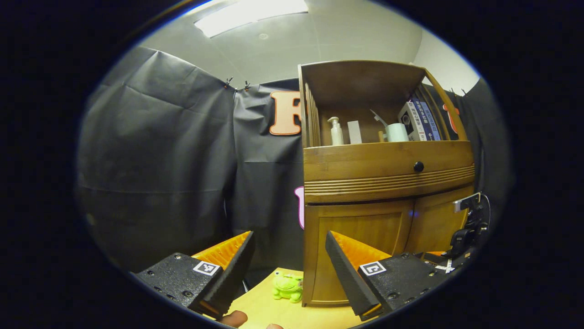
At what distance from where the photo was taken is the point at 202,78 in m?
0.488

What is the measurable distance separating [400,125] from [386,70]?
0.280 metres

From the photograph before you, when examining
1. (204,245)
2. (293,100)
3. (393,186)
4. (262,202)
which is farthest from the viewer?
(293,100)

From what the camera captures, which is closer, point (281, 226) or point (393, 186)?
point (393, 186)

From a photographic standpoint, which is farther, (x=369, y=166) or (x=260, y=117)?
(x=260, y=117)

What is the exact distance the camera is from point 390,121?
592mm

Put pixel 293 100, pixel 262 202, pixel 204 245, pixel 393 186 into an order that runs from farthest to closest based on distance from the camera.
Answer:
1. pixel 293 100
2. pixel 262 202
3. pixel 204 245
4. pixel 393 186

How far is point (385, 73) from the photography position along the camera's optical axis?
38.9cm

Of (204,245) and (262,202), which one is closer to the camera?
(204,245)

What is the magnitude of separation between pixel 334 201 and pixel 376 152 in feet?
0.517

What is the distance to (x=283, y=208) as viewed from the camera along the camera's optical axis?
2.249 feet

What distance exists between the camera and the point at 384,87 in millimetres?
481

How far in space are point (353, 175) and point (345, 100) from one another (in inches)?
22.34

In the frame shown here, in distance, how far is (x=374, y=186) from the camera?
27.9 cm

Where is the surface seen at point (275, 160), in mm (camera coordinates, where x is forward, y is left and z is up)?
(711, 72, 29)

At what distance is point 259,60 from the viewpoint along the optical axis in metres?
1.162

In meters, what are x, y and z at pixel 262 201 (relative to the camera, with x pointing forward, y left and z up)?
(0.665, 0.135, -0.191)

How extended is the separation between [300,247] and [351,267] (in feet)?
2.270

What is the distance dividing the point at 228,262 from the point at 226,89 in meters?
0.912

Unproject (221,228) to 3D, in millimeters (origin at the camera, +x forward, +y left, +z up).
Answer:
(537, 303, -311)

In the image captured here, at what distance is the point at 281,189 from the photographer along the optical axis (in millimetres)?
696

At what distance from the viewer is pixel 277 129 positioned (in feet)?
2.527

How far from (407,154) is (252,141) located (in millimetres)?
679
